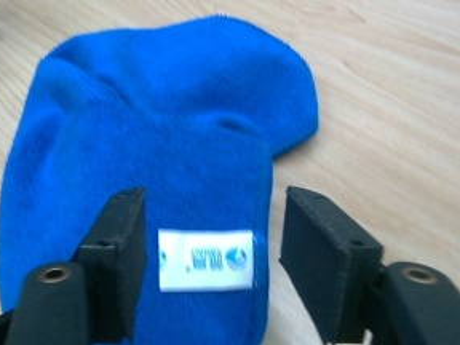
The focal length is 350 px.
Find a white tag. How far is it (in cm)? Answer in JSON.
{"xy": [206, 259], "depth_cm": 12.5}
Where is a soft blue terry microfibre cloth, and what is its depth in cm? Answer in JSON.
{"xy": [166, 107], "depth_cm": 18.6}
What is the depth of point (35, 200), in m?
0.148
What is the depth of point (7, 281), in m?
0.130
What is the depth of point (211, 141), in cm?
14.1
